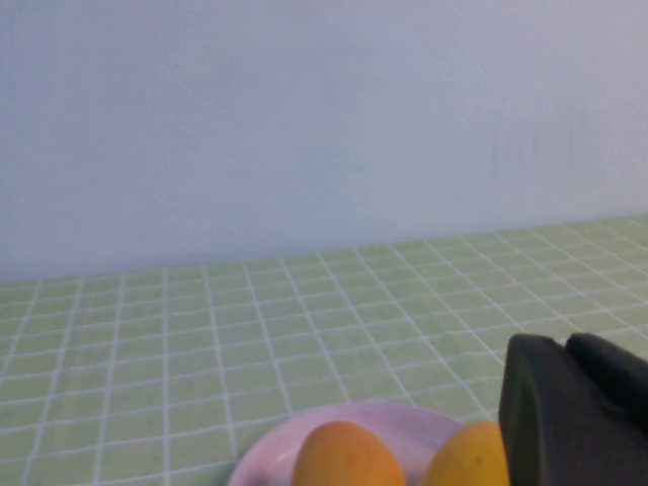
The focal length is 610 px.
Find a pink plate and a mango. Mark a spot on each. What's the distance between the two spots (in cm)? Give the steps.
Pink plate: pixel (412, 430), depth ~ 44.0 cm
Mango: pixel (340, 455), depth ~ 34.1 cm
Gap across the image ~ 5.7 cm
Depth gap = 44.0 - 34.1 = 9.9 cm
Distance = sqrt(gap across the image**2 + depth gap**2) = sqrt(5.7**2 + 9.9**2) = 11.4 cm
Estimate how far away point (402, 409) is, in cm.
44.5
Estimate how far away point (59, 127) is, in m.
0.648
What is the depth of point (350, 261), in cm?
74.0
